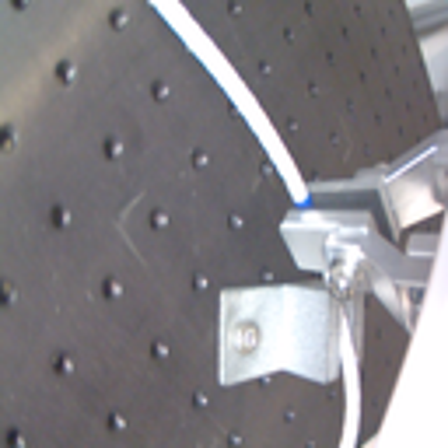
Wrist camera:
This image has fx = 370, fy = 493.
Operator: real length of the bracket? Roughly is fine.
Robot: 5 cm
Operator: From the camera, how far is the bracket? Roughly is fine.
Robot: 16 cm
